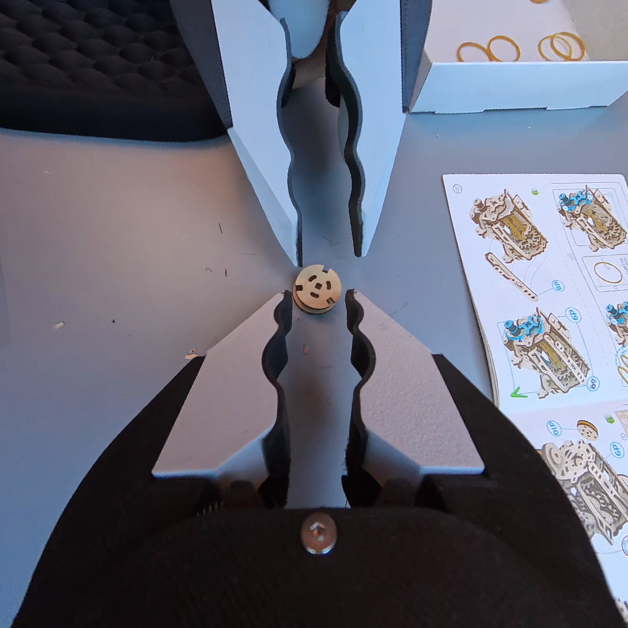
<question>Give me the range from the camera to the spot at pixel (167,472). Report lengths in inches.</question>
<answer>Maybe 2.5 inches.</answer>
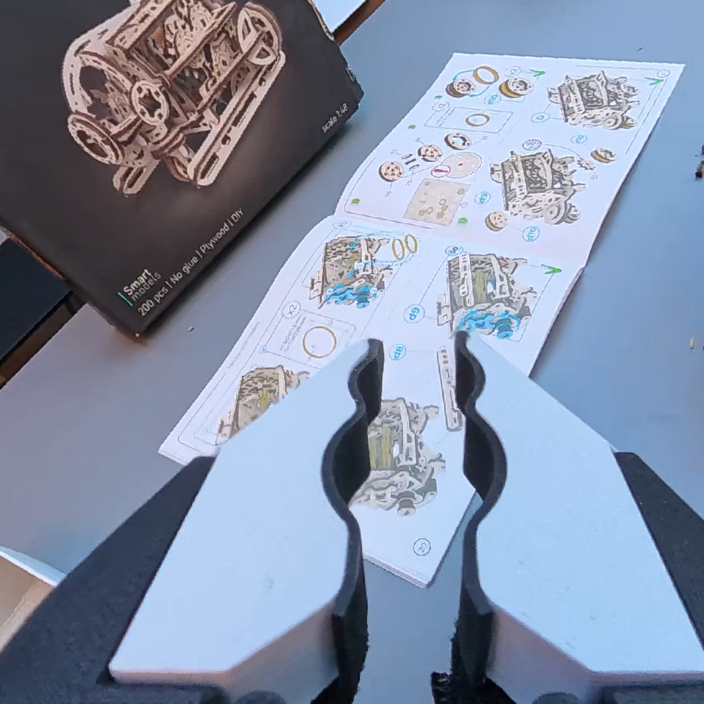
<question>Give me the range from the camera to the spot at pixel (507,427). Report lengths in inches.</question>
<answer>Maybe 3.8 inches.</answer>
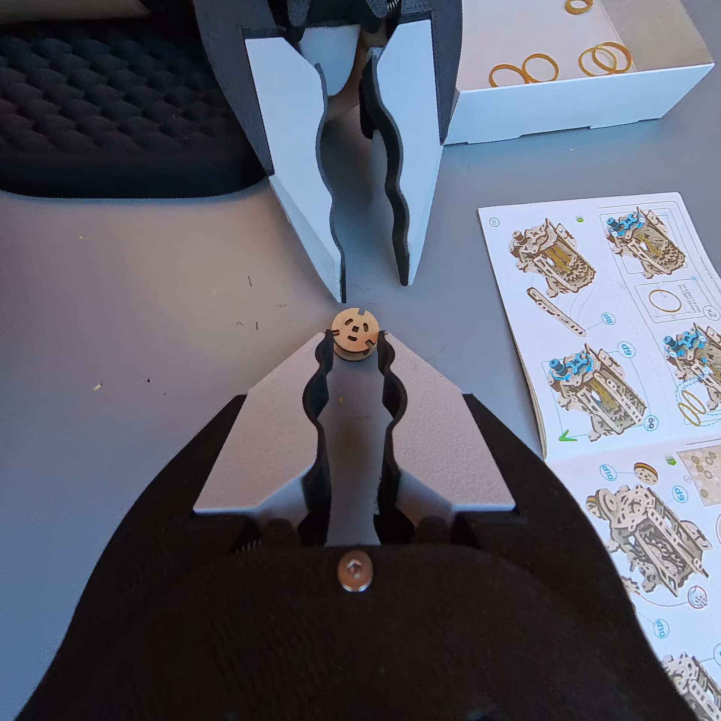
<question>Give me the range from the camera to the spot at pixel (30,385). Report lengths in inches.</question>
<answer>Maybe 6.0 inches.</answer>
